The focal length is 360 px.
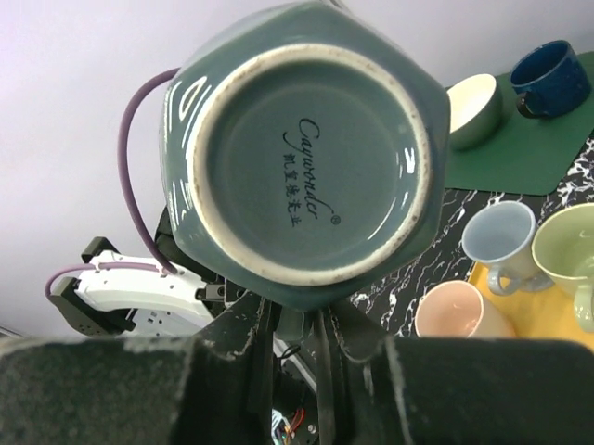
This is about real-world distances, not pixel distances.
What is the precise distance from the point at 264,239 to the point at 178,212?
0.066 feet

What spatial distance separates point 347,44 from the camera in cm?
7.4

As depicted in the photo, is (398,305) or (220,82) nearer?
(220,82)

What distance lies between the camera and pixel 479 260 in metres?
0.420

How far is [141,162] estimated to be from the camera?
792 millimetres

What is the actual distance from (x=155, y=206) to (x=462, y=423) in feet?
2.857

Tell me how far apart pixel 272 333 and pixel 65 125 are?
2.743 feet

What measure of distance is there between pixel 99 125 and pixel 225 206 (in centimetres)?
81.6

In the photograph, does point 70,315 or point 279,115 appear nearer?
point 279,115

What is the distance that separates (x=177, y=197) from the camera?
8.0 centimetres

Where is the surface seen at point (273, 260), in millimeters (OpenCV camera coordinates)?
(-6, 7, 77)

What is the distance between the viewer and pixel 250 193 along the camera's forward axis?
3.13 inches

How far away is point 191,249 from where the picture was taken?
81 mm

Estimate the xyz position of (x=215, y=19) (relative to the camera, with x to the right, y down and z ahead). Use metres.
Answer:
(-0.185, -0.452, 0.787)

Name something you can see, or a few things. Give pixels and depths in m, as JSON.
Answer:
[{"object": "pale green mug", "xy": [571, 245], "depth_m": 0.396}]

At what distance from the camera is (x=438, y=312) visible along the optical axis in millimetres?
461

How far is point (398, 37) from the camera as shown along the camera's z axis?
2.825ft

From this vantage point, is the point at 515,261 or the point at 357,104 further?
the point at 515,261
